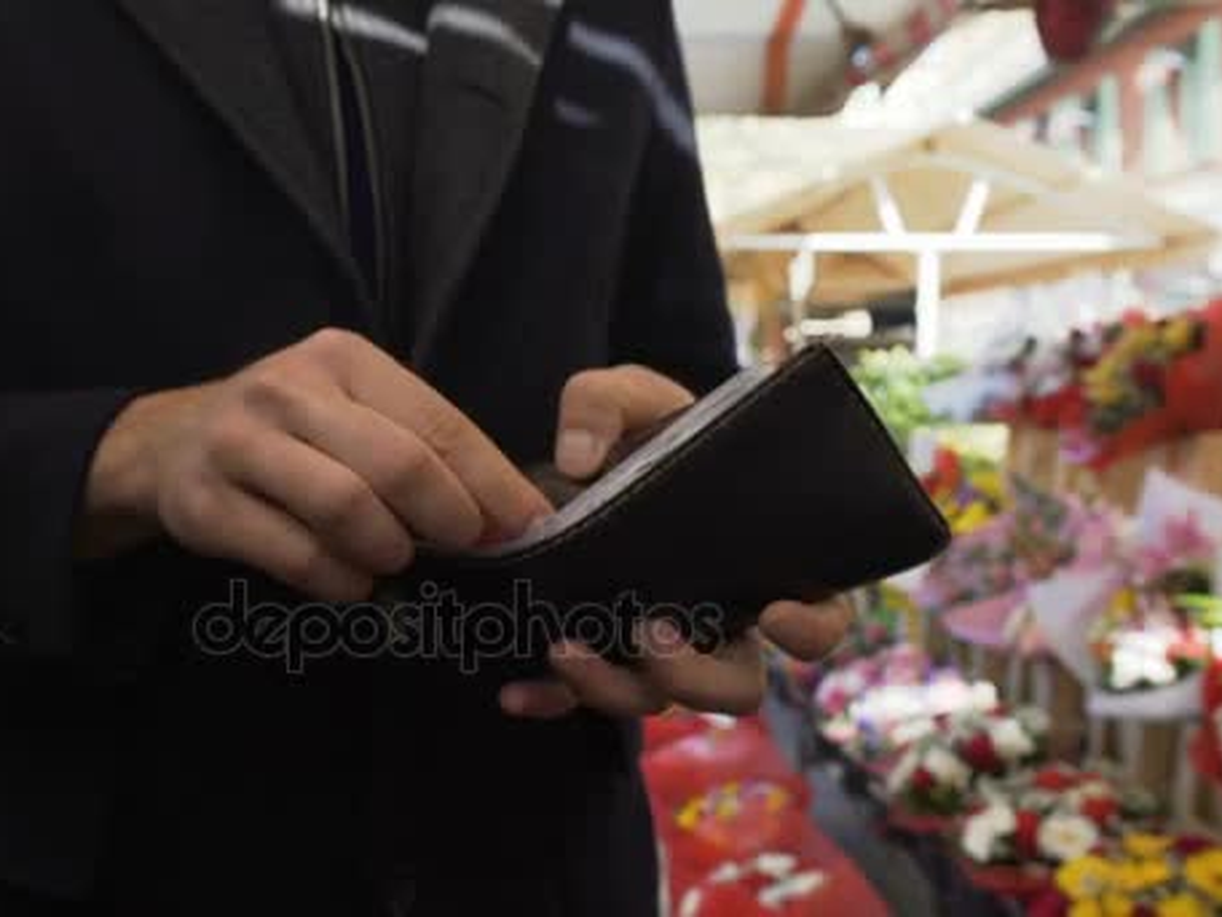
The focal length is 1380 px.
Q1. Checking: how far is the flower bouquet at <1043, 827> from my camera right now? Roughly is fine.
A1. Approximately 1.6 m

